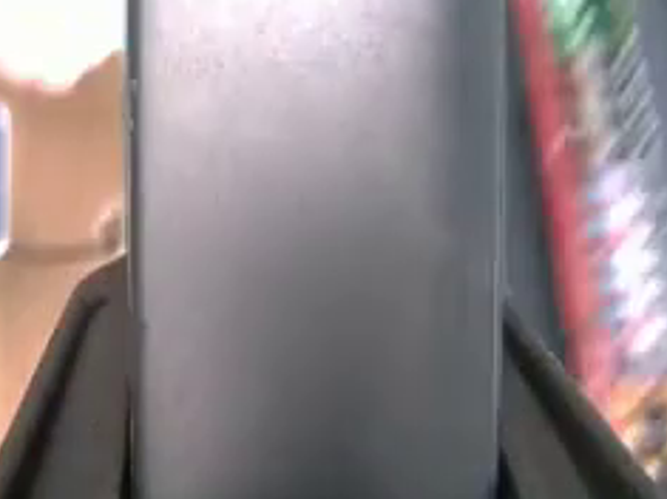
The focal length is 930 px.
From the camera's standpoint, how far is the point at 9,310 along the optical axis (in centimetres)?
60.4

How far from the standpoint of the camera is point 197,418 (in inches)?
3.19

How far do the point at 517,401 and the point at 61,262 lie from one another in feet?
2.019

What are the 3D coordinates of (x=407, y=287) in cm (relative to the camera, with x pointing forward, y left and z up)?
(8.3, -0.6, -0.3)

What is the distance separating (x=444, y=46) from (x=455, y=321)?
0.024 m

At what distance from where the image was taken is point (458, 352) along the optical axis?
84mm

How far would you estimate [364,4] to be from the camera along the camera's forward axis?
0.082 meters

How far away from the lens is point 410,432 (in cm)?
8.3

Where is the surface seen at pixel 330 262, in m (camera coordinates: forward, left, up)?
(0.082, 0.000, -0.001)

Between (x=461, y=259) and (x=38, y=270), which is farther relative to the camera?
(x=38, y=270)

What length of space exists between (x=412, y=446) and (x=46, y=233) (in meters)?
0.624

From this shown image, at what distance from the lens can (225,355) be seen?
0.081m

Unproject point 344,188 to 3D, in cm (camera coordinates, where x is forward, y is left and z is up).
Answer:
(8.2, -0.1, 0.5)

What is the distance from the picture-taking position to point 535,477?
0.088m

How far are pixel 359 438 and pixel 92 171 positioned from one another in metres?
0.705

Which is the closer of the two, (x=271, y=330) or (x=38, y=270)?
(x=271, y=330)

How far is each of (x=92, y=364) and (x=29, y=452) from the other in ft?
0.048

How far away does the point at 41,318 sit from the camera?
0.628 meters

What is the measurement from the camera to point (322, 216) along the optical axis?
82 mm

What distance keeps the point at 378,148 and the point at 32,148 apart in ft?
2.093
